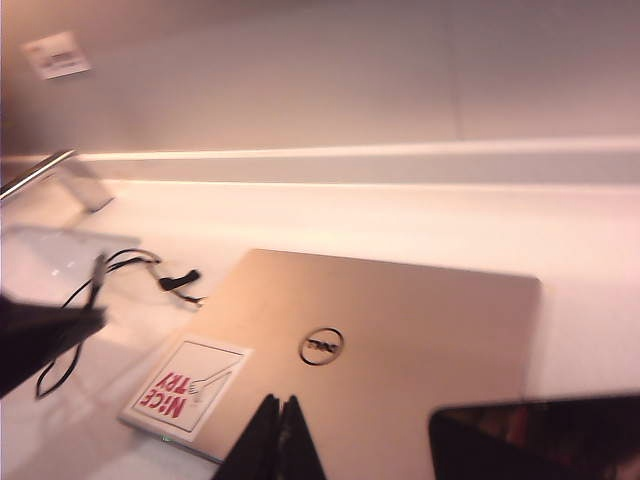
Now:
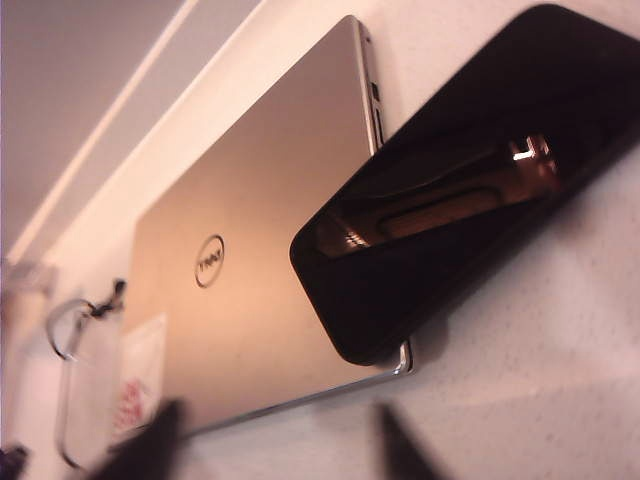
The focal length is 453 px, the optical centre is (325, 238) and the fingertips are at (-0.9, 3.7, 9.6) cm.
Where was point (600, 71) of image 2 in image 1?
out of view
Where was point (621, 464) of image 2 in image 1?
out of view
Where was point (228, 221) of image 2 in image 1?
[357, 332]
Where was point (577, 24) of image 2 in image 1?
out of view
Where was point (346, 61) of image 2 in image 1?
[522, 309]
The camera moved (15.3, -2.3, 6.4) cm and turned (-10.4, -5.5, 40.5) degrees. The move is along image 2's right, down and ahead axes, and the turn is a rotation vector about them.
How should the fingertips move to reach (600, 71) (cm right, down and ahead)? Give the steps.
Match in image 1: out of view, so can't triangulate
Depth by eye ~ 17.1 cm
Right of the camera = (x - centre x) * depth / focal length = (600 - 325) * 17.1 / 453 = 10.4 cm
Down from the camera = (y - centre y) * depth / focal length = (71 - 238) * 17.1 / 453 = -6.3 cm
Offset = (right, down, depth) - fingertips = (10.4, -6.3, 17.1) - (-0.9, 3.7, 9.6) = (11.3, -10.0, 7.5) cm
If I closed now, would that point be between the fingertips? no
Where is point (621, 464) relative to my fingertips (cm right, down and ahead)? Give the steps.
Match in image 1: out of view, so can't triangulate
Depth by eye ~ 14.0 cm
Right of the camera = (x - centre x) * depth / focal length = (621 - 325) * 14.0 / 453 = 9.1 cm
Down from the camera = (y - centre y) * depth / focal length = (464 - 238) * 14.0 / 453 = 7.0 cm
Offset = (right, down, depth) - fingertips = (9.1, 7.0, 14.0) - (-0.9, 3.7, 9.6) = (10.0, 3.3, 4.4) cm
If I closed now, would that point be between the fingertips? no
